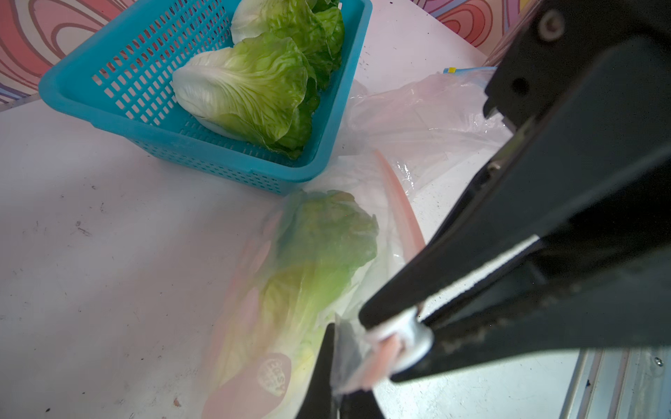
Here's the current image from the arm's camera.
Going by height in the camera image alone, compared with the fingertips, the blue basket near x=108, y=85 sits higher.
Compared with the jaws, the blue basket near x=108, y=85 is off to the left.
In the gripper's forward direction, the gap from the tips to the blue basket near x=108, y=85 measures 21 cm.
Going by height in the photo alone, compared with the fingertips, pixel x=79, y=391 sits lower.
